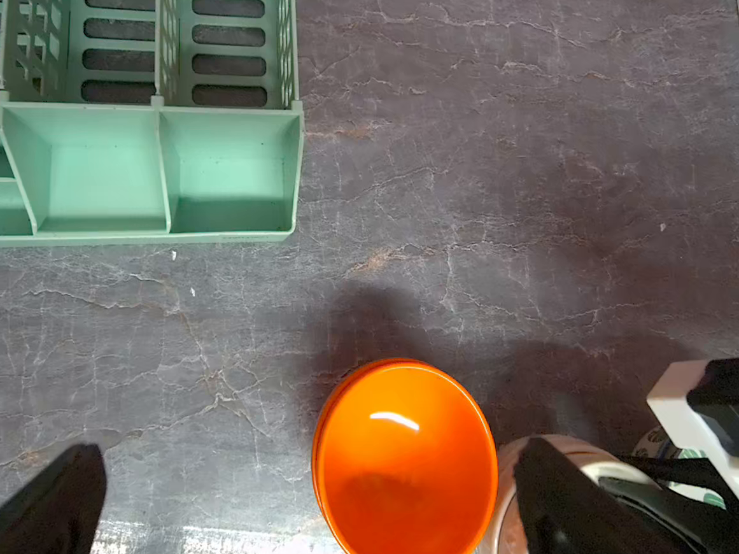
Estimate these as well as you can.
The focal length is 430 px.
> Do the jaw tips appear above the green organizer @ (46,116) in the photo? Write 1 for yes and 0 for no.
0.
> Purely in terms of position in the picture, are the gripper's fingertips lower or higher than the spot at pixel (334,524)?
In the picture, the gripper's fingertips appear higher than the spot at pixel (334,524).
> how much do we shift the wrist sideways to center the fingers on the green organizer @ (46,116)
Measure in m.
About 0.148 m to the left, I think.
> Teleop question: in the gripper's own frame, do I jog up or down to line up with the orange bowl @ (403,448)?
Go down.
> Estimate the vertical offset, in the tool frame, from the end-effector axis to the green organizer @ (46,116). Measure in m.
Shift 0.026 m up.
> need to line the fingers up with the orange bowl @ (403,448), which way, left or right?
Confirmed: right.
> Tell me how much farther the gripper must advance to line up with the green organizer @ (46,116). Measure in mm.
I'd say 179 mm.
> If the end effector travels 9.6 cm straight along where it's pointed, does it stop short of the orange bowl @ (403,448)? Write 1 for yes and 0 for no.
1
